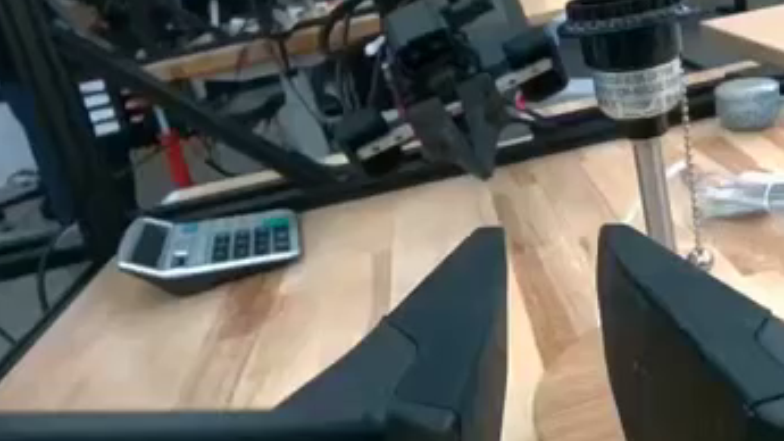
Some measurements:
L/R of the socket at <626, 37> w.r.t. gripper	right
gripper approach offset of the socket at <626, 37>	17 cm
